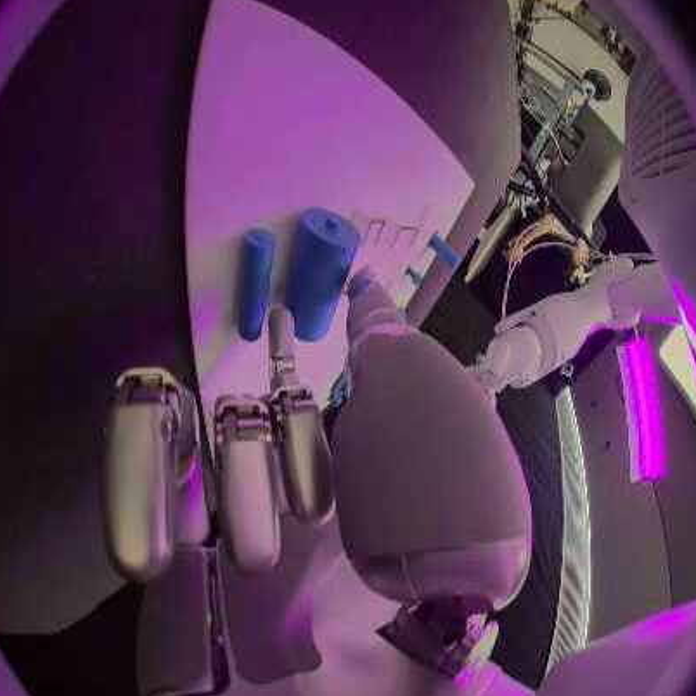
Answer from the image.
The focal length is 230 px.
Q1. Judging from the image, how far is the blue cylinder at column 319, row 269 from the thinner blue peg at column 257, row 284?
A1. Estimated: 0.031 metres.

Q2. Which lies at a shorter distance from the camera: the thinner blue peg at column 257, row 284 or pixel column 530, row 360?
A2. The nearer one is the thinner blue peg at column 257, row 284.

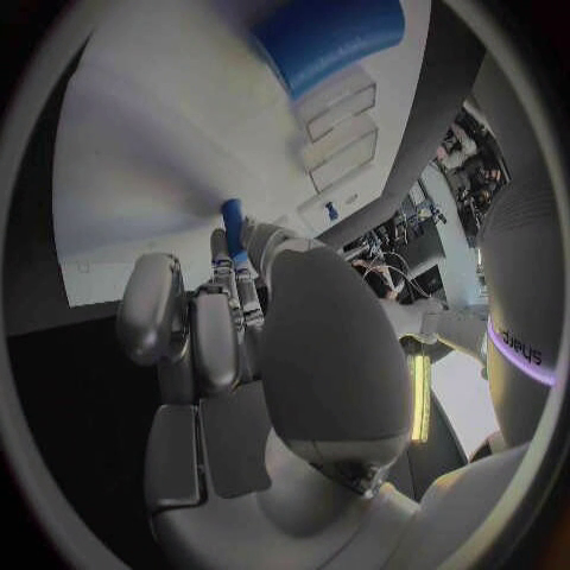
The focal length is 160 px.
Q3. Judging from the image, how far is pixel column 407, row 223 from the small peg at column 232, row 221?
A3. Estimated: 1.689 metres.

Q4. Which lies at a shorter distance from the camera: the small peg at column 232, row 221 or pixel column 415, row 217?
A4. The nearer one is the small peg at column 232, row 221.

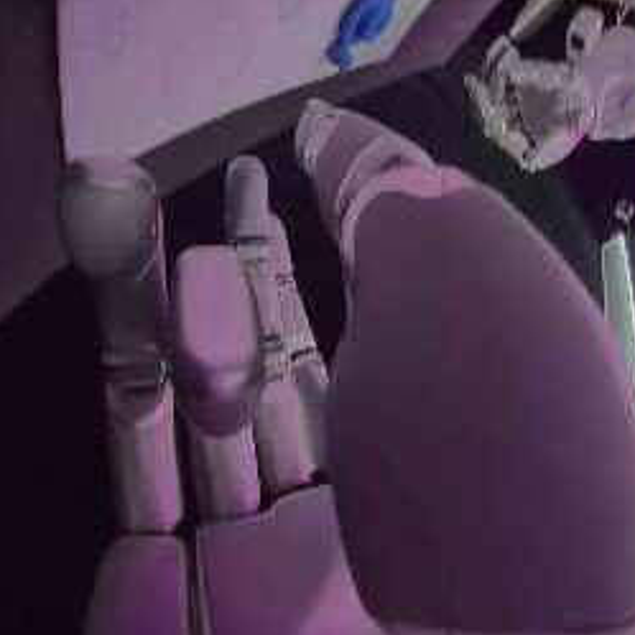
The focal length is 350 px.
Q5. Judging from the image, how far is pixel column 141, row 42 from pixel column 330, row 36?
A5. Estimated: 0.182 metres.

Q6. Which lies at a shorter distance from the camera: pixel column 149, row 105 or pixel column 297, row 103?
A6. The nearer one is pixel column 149, row 105.

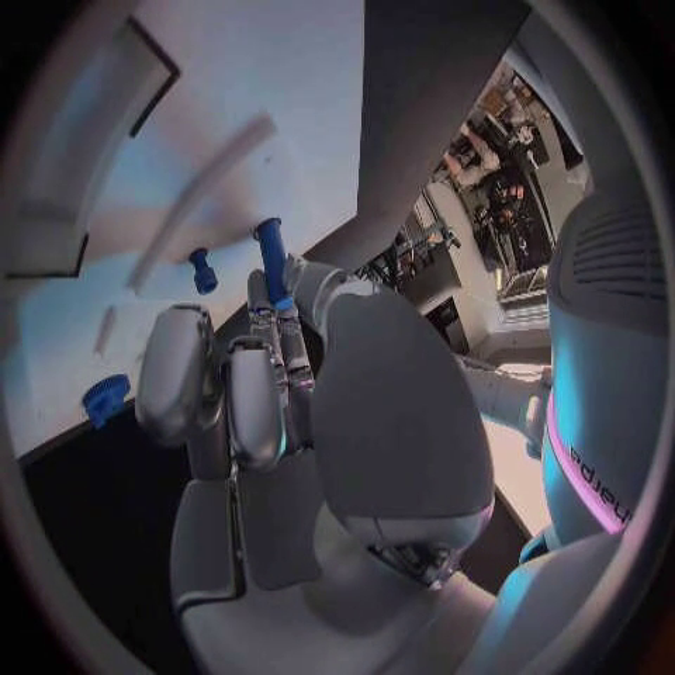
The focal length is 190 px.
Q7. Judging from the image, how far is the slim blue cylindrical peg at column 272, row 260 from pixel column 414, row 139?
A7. Estimated: 0.155 metres.

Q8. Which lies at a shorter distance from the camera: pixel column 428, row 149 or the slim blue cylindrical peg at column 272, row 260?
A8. The nearer one is the slim blue cylindrical peg at column 272, row 260.

